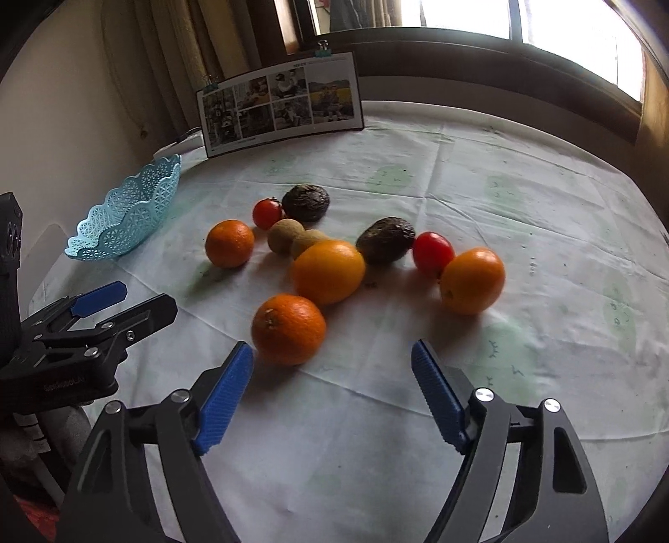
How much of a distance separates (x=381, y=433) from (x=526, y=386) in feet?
0.271

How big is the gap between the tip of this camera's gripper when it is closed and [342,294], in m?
0.031

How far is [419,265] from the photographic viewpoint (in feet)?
0.507

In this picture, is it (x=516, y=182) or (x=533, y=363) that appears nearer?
(x=533, y=363)

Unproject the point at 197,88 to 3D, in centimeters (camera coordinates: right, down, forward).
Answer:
(-45.7, -63.6, 60.8)

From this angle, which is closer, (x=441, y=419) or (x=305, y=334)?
(x=441, y=419)

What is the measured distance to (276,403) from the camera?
0.123 metres

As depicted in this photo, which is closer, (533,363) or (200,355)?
(533,363)

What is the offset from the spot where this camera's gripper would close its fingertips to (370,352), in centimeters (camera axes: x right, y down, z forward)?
(1.9, 0.5, 0.6)

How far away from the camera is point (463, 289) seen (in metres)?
0.122

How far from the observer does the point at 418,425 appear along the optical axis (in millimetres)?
104

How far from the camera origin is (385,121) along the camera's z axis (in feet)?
1.229

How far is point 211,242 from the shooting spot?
0.178m

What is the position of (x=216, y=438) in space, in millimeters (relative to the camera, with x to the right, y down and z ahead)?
(-38, 54, 66)

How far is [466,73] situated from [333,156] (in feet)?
1.827

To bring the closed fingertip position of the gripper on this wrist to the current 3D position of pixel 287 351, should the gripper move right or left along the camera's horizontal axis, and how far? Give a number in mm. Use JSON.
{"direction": "left", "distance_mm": 23}

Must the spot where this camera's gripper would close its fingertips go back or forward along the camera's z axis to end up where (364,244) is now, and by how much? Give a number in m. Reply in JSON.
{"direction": "forward", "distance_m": 0.036}

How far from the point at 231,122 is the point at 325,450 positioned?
1.577ft

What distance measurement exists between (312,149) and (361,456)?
354 mm

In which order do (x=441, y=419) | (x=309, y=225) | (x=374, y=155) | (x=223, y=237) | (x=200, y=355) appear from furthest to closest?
(x=374, y=155), (x=309, y=225), (x=223, y=237), (x=200, y=355), (x=441, y=419)

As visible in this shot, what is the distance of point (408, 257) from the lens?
17.2 centimetres

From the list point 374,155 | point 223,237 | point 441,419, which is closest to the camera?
point 441,419

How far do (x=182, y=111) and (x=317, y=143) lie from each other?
0.787m

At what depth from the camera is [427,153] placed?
0.911ft

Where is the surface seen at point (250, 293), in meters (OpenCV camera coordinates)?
(-0.058, 0.013, 0.175)

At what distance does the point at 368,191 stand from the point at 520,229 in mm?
147

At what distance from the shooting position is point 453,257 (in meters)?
0.145
